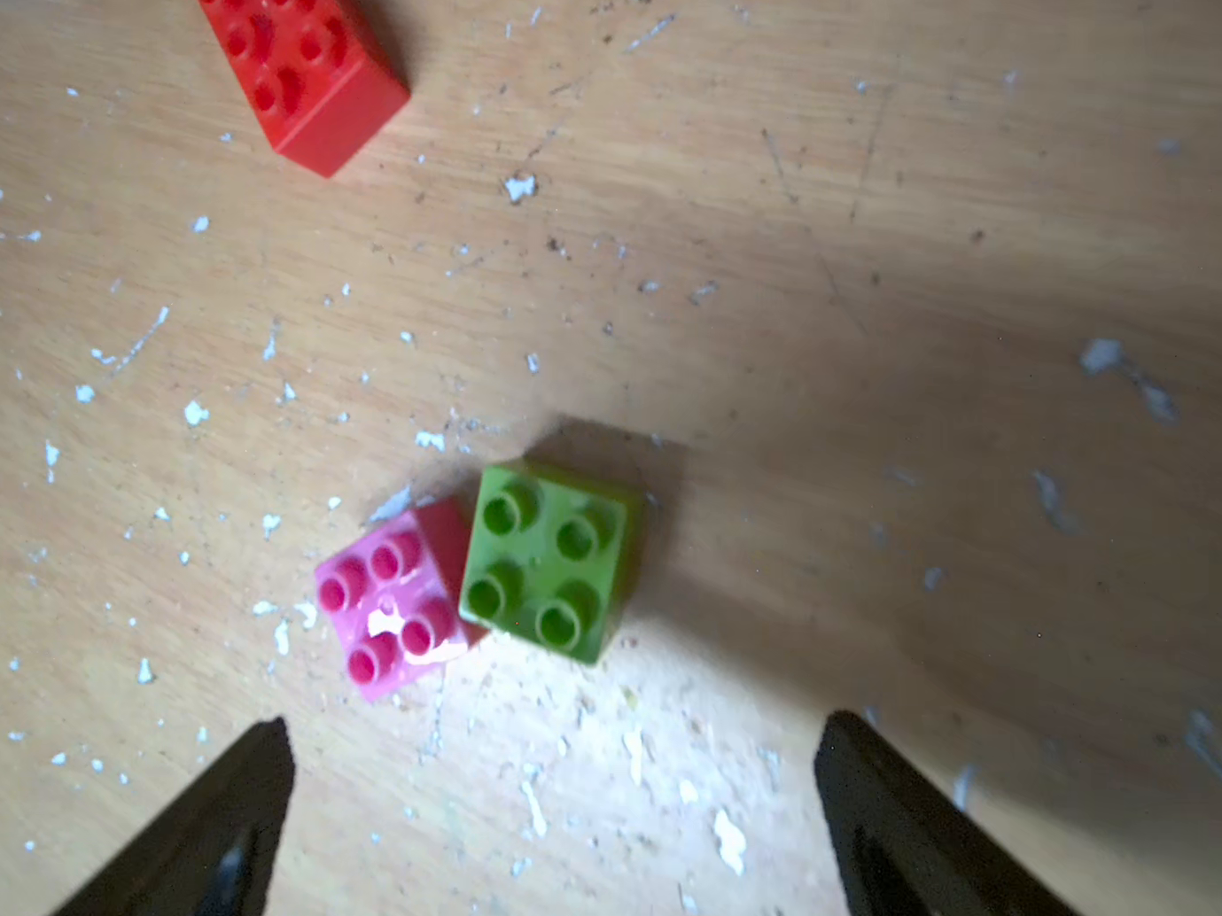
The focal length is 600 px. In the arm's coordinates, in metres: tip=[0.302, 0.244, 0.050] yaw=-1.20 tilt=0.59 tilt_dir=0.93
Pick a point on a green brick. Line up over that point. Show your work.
Green brick: at (555, 542)
Going straight down, the gripper lands at: (603, 653)
Gap right in the picture ~ -0.003 m
Gap up in the picture ~ 0.027 m
Picture right, in the arm's axes = (cos(yaw), sin(yaw)) = (cos(-1.20), sin(-1.20)) = (0.362, -0.932)
Picture up, in the arm's axes = (-sin(yaw), cos(yaw)) = (0.932, 0.362)
Move = gap right * picture right + gap up * picture up = -0.003 * (0.362, -0.932) + 0.027 * (0.932, 0.362) = (0.024, 0.013) m
New position = tip + move = (0.302, 0.244) + (0.024, 0.013) = (0.326, 0.257) m
Distance to move = sqrt(0.024**2 + 0.013**2) = 0.027 m
Lined up already (within 0.02 m)? 0.027 >= 0.02, so no
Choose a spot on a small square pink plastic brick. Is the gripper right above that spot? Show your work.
Small square pink plastic brick: at (389, 586)
Going straight down, the gripper lands at: (603, 653)
Gap right in the picture ~ -0.045 m
Gap up in the picture ~ 0.015 m
Picture right, in the arm's axes = (cos(yaw), sin(yaw)) = (cos(-1.20), sin(-1.20)) = (0.362, -0.932)
Picture up, in the arm's axes = (-sin(yaw), cos(yaw)) = (0.932, 0.362)
Move = gap right * picture right + gap up * picture up = -0.045 * (0.362, -0.932) + 0.015 * (0.932, 0.362) = (-0.002, 0.047) m
New position = tip + move = (0.302, 0.244) + (-0.002, 0.047) = (0.300, 0.291) m
Distance to move = sqrt((-0.002)**2 + 0.047**2) = 0.047 m
Lined up (within 0.02 m)? 0.047 >= 0.02, so no
